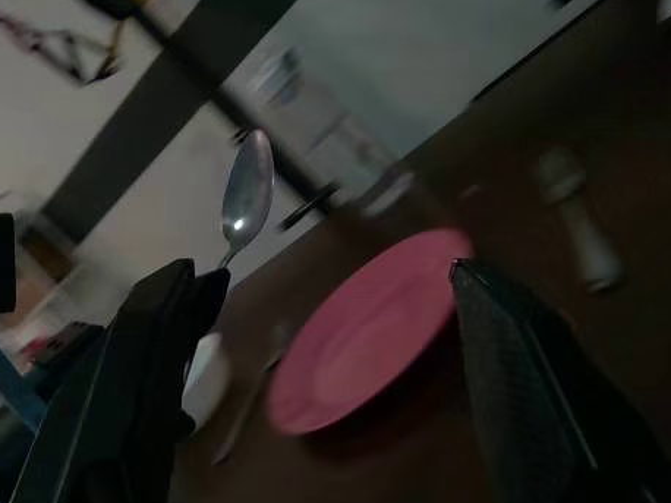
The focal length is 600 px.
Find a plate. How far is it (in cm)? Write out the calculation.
Location: (383, 317)
Endpoints: (274, 425), (464, 234)
Size in the image = sqrt((464 - 274)**2 + (425 - 234)**2) = 269 px
Physical size ~ 20.7 cm
Distance = focal length * physical size / size in the image = 600 * 20.7 / 269 = 46.2 cm
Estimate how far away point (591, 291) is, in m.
0.291
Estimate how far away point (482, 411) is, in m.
0.094
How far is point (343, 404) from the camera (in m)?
0.407
